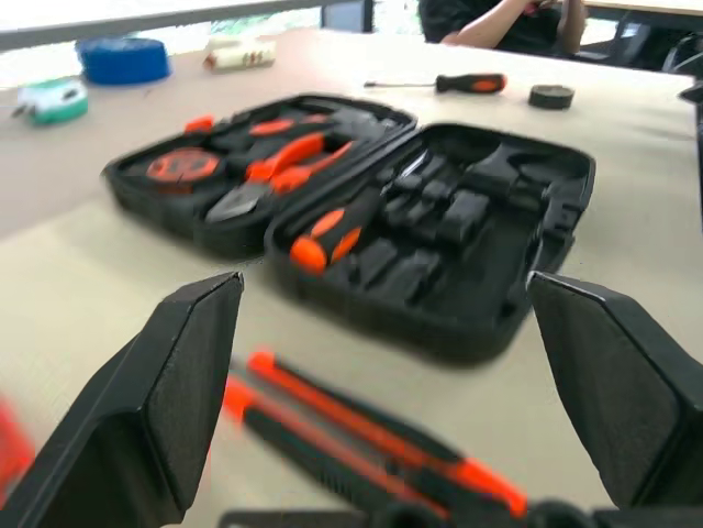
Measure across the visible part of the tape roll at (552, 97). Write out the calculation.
True size ≈ 4.8 cm
Opposite edges: (529, 97), (572, 97)
Size in pixels = 572 - 529 = 43 px
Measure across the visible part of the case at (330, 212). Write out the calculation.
True size ≈ 28.5 cm
Opposite edges: (112, 162), (560, 265)
Size in pixels = √((560 - 112)² + (265 - 162)²) = 460 px
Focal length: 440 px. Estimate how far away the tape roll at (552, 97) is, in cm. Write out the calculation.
Depth = focal length · true size / size in pixels = 440 · 4.8 / 43 = 49.1 cm
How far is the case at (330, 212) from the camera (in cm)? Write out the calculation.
Depth = focal length · true size / size in pixels = 440 · 28.5 / 460 = 27.3 cm
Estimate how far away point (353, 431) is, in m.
0.160
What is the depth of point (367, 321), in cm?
20.4
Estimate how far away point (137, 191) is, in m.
0.268
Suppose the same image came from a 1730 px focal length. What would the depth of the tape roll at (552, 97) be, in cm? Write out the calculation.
Depth = focal length · true size / size in pixels = 1730 · 4.8 / 43 = 193.1 cm
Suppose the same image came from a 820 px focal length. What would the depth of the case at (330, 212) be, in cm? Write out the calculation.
Depth = focal length · true size / size in pixels = 820 · 28.5 / 460 = 50.8 cm
